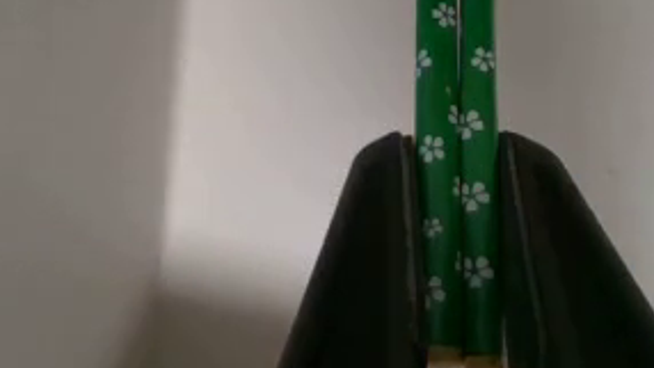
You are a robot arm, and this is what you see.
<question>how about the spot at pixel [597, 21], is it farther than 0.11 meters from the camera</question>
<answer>Yes</answer>
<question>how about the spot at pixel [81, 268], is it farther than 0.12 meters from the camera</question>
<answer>Yes</answer>
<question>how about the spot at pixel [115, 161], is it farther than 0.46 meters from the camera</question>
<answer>No</answer>
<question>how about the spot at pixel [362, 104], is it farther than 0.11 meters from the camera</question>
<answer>Yes</answer>
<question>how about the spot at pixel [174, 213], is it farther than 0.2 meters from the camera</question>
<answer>Yes</answer>
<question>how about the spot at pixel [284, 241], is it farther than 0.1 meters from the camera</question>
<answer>Yes</answer>
